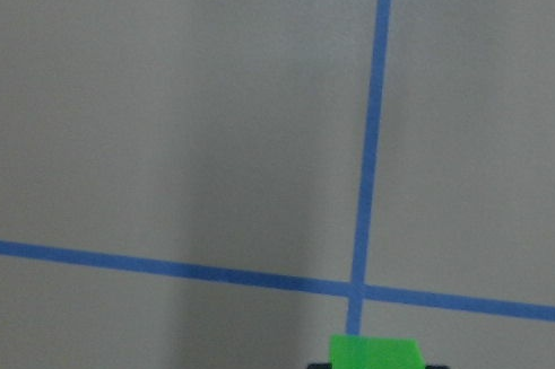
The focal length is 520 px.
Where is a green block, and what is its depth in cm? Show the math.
Position in the image: (365, 360)
Endpoints: (330, 359), (422, 359)
Span in pixels = 422 - 330 = 92 px
Physical span ~ 2.8 cm
Distance = focal length * physical span / span in pixels = 520 * 2.8 / 92 = 15.8 cm
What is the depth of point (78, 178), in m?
0.382
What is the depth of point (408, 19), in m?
0.391
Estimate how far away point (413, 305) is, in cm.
36.3
